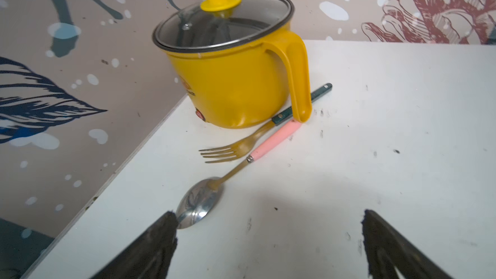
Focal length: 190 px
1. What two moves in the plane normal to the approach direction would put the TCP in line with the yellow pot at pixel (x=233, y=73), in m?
left: 0.036 metres and up: 0.034 metres
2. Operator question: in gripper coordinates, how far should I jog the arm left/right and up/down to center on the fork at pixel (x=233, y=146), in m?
left: 0.046 metres and down: 0.060 metres
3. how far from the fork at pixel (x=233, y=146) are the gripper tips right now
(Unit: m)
0.158 metres
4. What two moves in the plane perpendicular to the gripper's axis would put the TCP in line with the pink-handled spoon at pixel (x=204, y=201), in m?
left: 0.068 metres and down: 0.082 metres
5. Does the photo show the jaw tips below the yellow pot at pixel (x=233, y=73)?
yes
